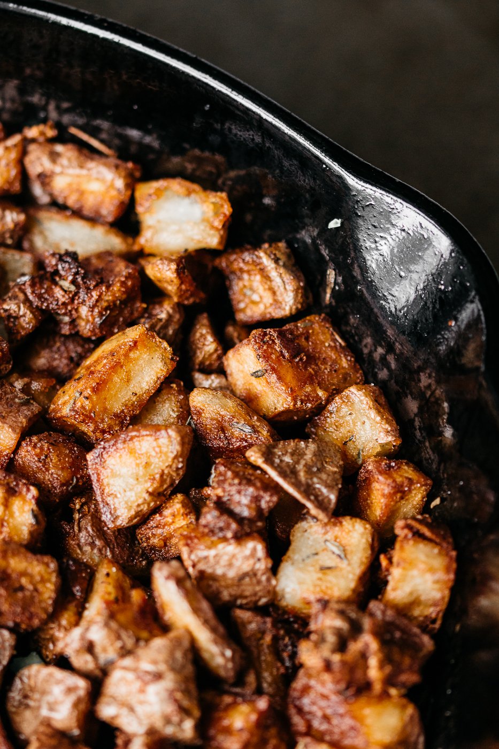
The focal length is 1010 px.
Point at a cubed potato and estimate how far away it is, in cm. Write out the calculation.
Position in the image: (291, 368)
Edge pixels: (228, 382), (351, 355)
Size in pixels = √((351 − 228)² + (382 − 355)²) = 126 px
Physical size ≈ 2.7 cm
Depth = focal length × physical size / size in pixels = 1010 × 2.7 / 126 = 21.6 cm
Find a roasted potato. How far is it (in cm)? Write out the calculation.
Position in the image: (112, 385)
Edge pixels: (61, 430), (161, 340)
Size in pixels = √((161 − 61)² + (430 − 340)²) = 135 px
Physical size ≈ 2.8 cm
Depth = focal length × physical size / size in pixels = 1010 × 2.8 / 135 = 20.9 cm
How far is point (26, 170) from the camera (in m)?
0.242
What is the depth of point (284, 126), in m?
0.215
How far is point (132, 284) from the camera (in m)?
0.226
